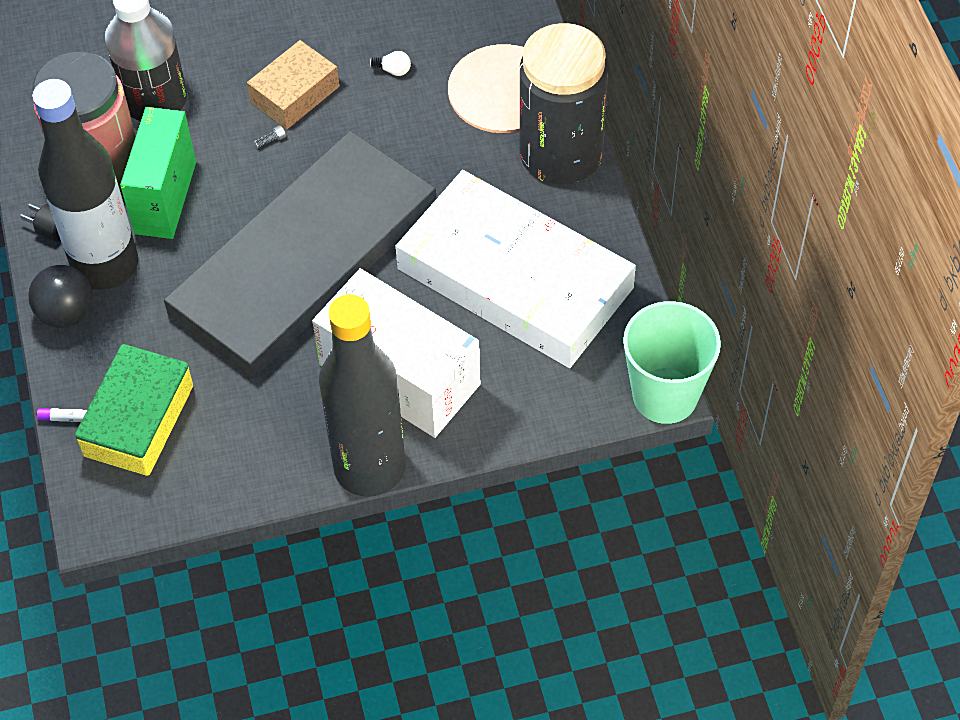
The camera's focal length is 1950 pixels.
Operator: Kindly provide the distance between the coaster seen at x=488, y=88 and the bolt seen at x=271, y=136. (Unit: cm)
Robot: 21
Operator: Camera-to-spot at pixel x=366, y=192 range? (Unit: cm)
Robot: 174
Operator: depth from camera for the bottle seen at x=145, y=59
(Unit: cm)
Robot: 172
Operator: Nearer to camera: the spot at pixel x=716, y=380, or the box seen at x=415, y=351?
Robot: box seen at x=415, y=351
